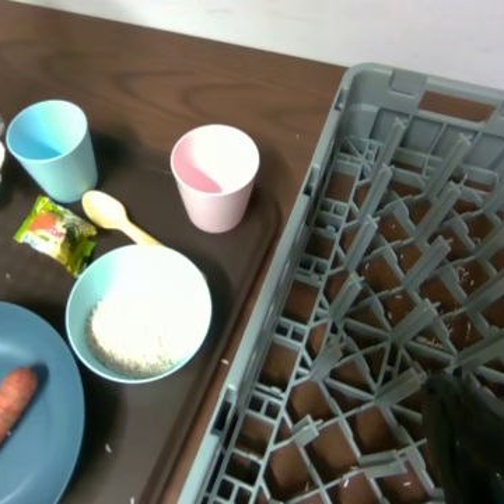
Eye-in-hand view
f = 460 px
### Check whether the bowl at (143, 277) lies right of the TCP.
No

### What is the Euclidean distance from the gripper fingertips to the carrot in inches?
Approximately 12.5 inches

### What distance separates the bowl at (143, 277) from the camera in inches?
Approximately 16.3 inches

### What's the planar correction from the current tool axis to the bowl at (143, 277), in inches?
Left 1.7 inches and down 4.9 inches

